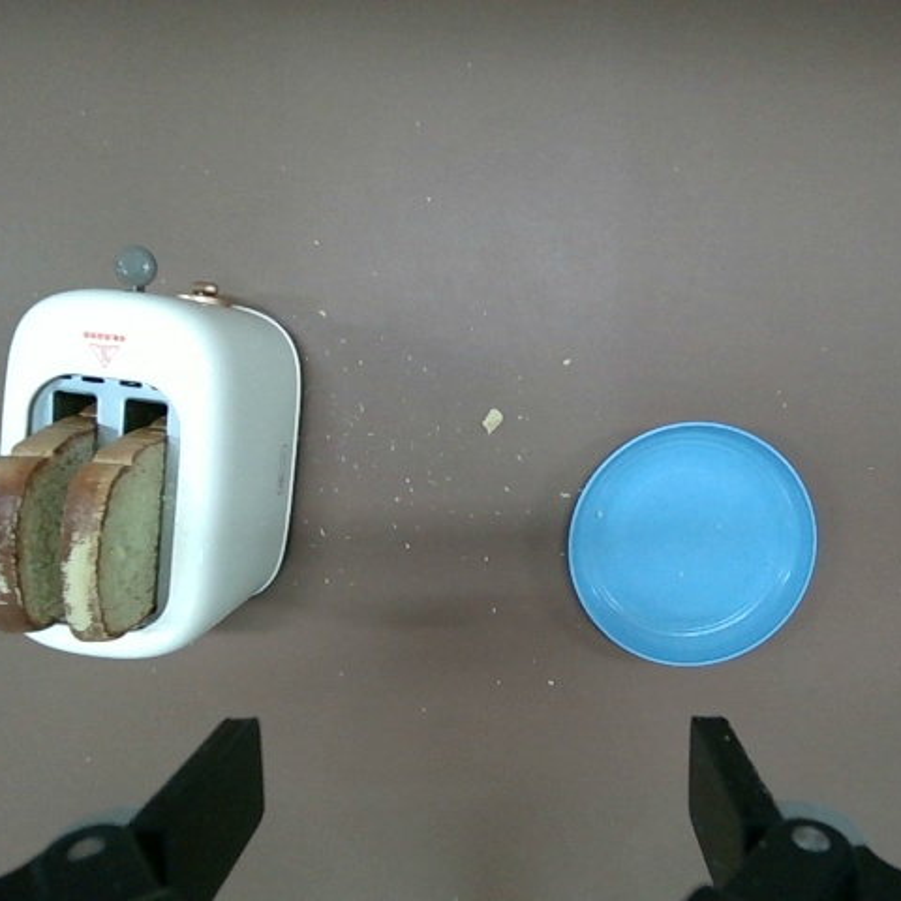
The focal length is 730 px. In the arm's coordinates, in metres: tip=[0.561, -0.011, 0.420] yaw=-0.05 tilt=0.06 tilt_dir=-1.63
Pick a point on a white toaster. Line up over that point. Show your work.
White toaster: at (203, 361)
Going straight down, the gripper lands at: (511, 457)
Error right in the picture ≈ -0.174 m
Error up in the picture ≈ 0.082 m
Picture right, in the arm's axes = (cos(yaw), sin(yaw)) = (cos(-0.05), sin(-0.05)) = (0.999, -0.050)
Picture up, in the arm's axes = (-sin(yaw), cos(yaw)) = (0.050, 0.999)
Move = error right × picture right + error up × picture up = -0.174 × (0.999, -0.050) + 0.082 × (0.050, 0.999) = (-0.170, 0.091) m
New position = tip + move = (0.561, -0.011) + (-0.170, 0.091) = (0.391, 0.080) m
Length of the move = √((-0.170)² + 0.091²) = 0.193 m
Lined up to begin with (within 0.02 m)? 0.193 ≥ 0.02, so no
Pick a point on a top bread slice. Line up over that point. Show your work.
Top bread slice: at (23, 492)
Going straight down, the gripper lands at: (511, 457)
Error right in the picture ≈ -0.239 m
Error up in the picture ≈ 0.020 m (measured in the arm's xy plane; from this camera angle, the point appears below the landing spot)
Picture right, in the arm's axes = (cos(yaw), sin(yaw)) = (cos(-0.05), sin(-0.05)) = (0.999, -0.050)
Picture up, in the arm's axes = (-sin(yaw), cos(yaw)) = (0.050, 0.999)
Move = error right × picture right + error up × picture up = -0.239 × (0.999, -0.050) + 0.020 × (0.050, 0.999) = (-0.238, 0.032) m
New position = tip + move = (0.561, -0.011) + (-0.238, 0.032) = (0.323, 0.021) m
Length of the move = √((-0.238)² + 0.032²) = 0.240 m
Lined up to begin with (within 0.02 m)? 0.240 ≥ 0.02, so no
